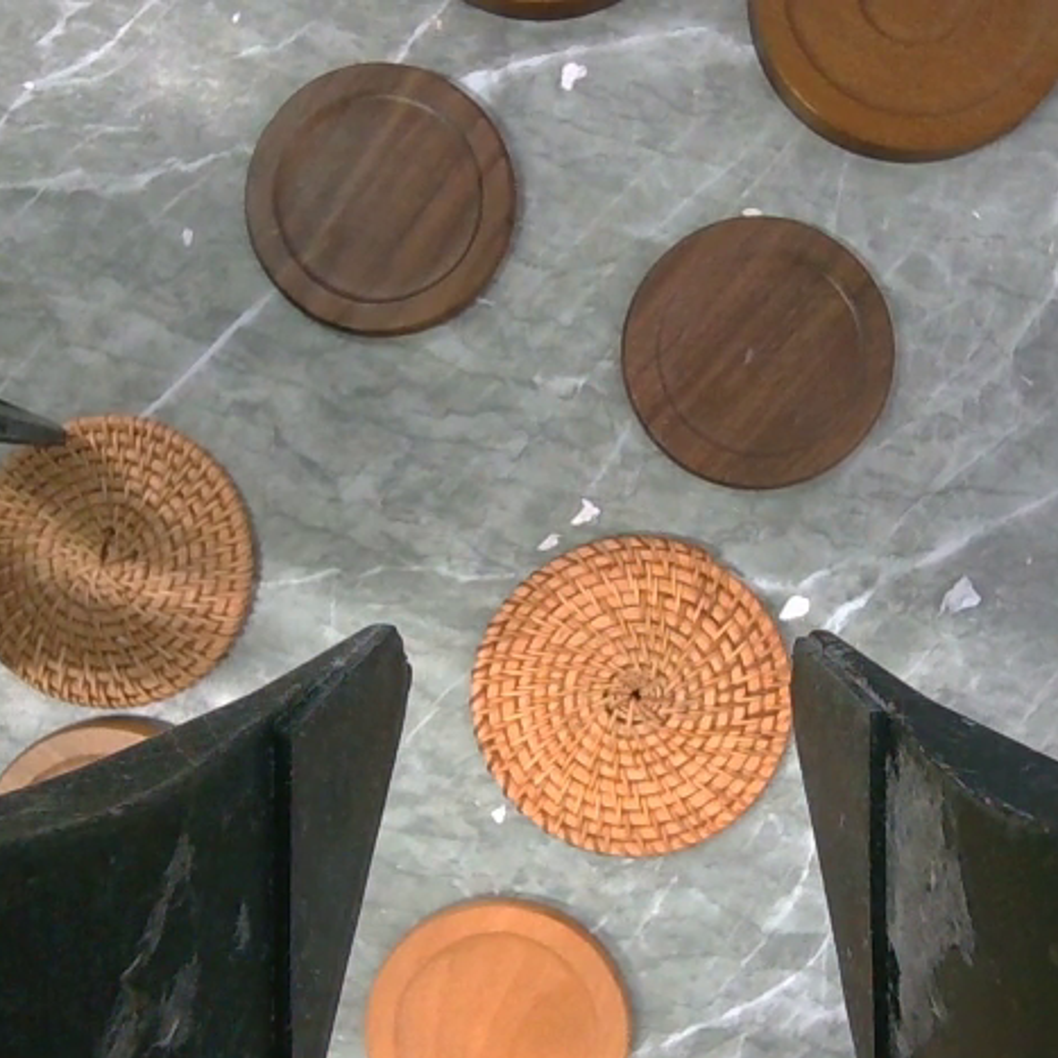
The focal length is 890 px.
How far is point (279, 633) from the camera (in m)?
0.304
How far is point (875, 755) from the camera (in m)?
0.097
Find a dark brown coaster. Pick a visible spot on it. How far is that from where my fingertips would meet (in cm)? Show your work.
Where the fingertips would meet: pixel (612, 638), depth: about 14.9 cm
Dark brown coaster: pixel (379, 182), depth: about 29.4 cm
Forward = object depth - fingertip depth = 29.4 - 14.9 = 14.5 cm
Right of the fingertips: about -8.0 cm
Down from the fingertips: about -13.4 cm
Straight-line distance = sqrt(forward^2 + right^2 + down^2) = sqrt(14.5^2 + (-8.0)^2 + (-13.4)^2) = 21.3 cm
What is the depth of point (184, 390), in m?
0.302
